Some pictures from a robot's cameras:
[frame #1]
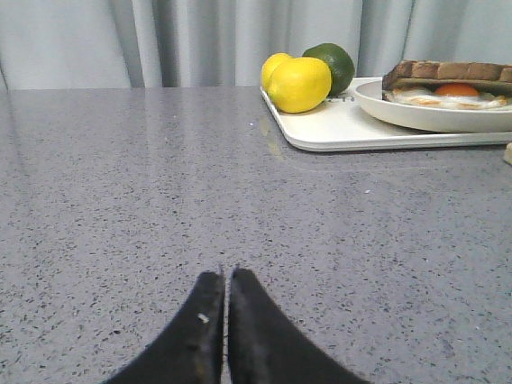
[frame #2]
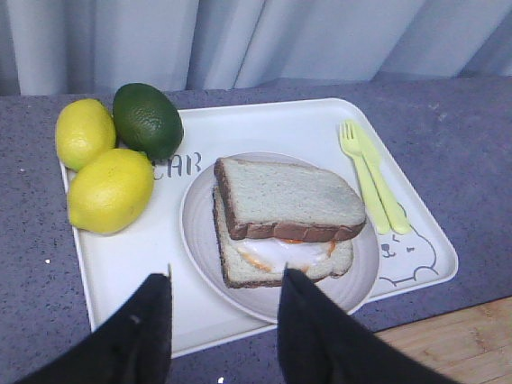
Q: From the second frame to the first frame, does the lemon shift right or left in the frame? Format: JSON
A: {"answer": "right"}
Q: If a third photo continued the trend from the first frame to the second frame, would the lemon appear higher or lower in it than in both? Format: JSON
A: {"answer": "lower"}
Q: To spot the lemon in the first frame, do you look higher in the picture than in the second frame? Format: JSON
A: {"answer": "yes"}
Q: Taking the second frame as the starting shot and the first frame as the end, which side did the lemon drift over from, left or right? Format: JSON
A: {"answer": "left"}
